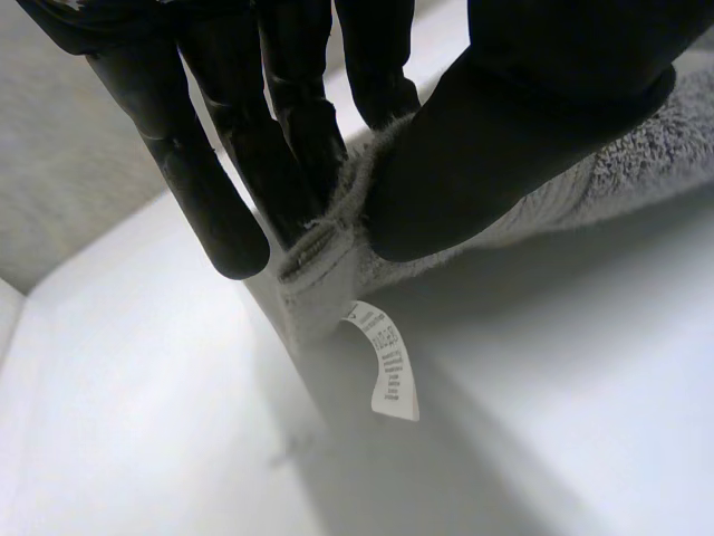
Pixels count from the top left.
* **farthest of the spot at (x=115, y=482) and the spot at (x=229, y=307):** the spot at (x=229, y=307)
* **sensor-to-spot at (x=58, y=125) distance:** 59 cm
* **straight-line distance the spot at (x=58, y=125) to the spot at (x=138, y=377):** 44 cm
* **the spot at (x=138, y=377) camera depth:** 34 cm
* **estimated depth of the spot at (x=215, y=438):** 26 cm
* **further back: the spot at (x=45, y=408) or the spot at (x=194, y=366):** the spot at (x=45, y=408)
